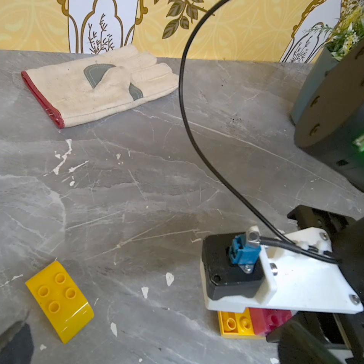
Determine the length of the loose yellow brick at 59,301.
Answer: Approx. 60 mm.
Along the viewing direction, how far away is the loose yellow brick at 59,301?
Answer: Approx. 219 mm.
